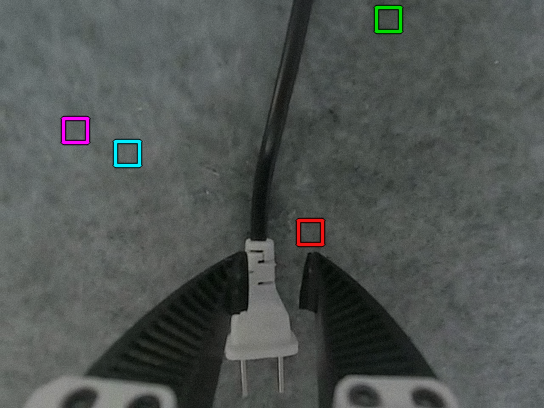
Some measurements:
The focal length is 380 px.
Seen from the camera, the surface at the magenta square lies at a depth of 5 inches.
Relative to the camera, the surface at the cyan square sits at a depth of 5 inches.
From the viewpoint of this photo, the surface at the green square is 5 inches away.
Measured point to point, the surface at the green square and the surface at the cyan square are 4 inches apart.
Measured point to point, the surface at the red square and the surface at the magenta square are 3 inches apart.
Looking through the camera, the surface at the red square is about 5 inches away.
